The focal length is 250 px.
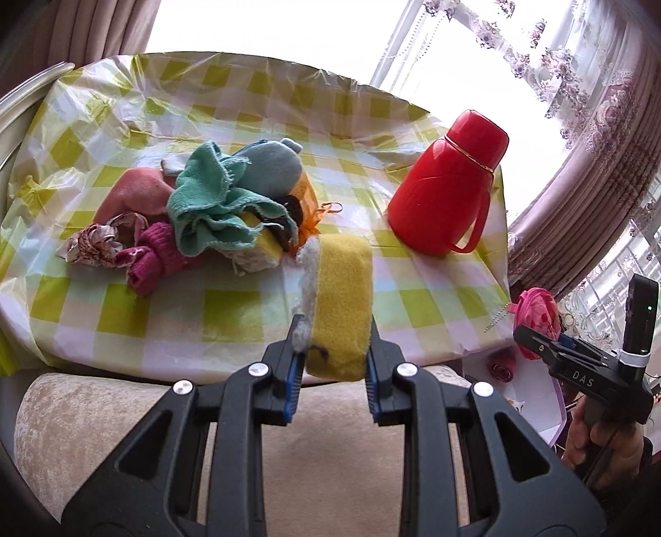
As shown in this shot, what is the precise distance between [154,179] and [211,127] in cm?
28.7

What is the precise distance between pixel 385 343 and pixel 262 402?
0.168ft

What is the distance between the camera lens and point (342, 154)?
53.8cm

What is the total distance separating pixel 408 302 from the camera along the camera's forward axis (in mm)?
305

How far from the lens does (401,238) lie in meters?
0.389

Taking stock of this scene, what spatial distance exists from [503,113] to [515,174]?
0.400 metres

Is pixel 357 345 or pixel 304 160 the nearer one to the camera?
pixel 357 345

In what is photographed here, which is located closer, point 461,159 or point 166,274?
point 166,274

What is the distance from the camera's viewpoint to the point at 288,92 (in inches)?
19.68

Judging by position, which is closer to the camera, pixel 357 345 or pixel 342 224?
pixel 357 345

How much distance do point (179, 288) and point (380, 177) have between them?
0.450 metres

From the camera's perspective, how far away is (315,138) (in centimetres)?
54.6

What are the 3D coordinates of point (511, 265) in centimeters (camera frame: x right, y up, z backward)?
(104.6, -4.3, -123.6)

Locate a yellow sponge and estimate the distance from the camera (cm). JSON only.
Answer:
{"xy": [341, 304], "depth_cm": 9.3}

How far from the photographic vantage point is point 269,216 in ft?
0.743

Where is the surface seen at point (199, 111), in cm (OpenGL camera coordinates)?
(-28.7, 31.3, -42.2)

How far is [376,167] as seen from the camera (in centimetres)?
55.3

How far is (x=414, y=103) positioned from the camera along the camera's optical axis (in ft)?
1.961

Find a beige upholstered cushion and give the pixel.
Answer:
(314, 463)
